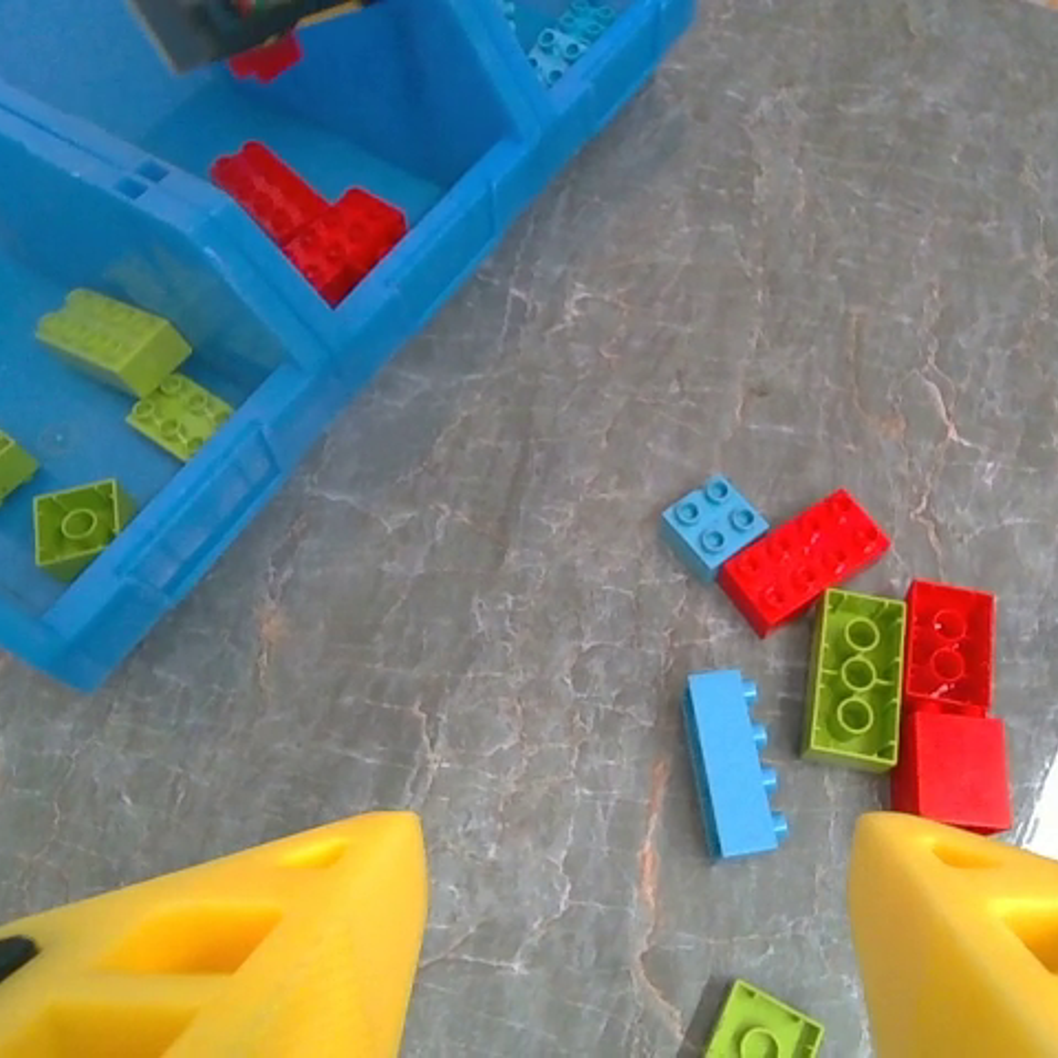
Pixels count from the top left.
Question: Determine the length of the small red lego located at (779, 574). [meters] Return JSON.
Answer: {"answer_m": 0.067}

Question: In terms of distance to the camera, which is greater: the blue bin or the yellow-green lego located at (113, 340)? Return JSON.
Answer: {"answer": "yellow-green lego"}

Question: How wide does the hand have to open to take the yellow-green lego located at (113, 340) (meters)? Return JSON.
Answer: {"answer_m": 0.034}

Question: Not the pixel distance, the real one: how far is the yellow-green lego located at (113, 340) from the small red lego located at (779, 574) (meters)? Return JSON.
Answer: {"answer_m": 0.300}

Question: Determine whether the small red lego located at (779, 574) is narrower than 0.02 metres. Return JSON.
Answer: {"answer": false}

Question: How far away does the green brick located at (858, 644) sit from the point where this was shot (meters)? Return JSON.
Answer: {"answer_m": 0.344}

